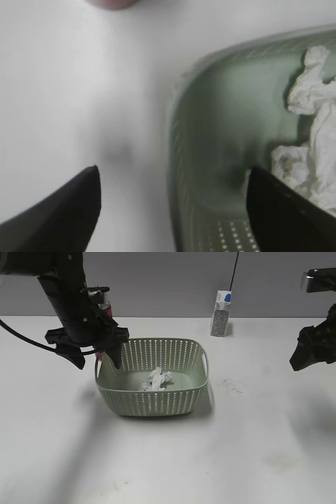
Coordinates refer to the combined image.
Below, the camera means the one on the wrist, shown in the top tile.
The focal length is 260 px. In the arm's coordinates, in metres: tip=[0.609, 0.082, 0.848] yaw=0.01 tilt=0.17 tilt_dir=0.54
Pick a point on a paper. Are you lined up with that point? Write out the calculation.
Paper: at (314, 142)
Where the gripper would land: (158, 137)
Error right in the image ≈ 0.105 m
Error up in the image ≈ 0.002 m
Image right, in the arm's axes = (cos(yaw), sin(yaw)) = (cos(0.01), sin(0.01)) = (1.000, 0.010)
Image up, in the arm's axes = (-sin(yaw), cos(yaw)) = (-0.010, 1.000)
Move = error right * image right + error up * image up = 0.105 * (1.000, 0.010) + 0.002 * (-0.010, 1.000) = (0.105, 0.003) m
New position = tip + move = (0.609, 0.082) + (0.105, 0.003) = (0.714, 0.085) m
Distance to move = sqrt(0.105^2 + 0.003^2) = 0.105 m
Lined up (within 0.02 m)? 0.105 >= 0.02, so no
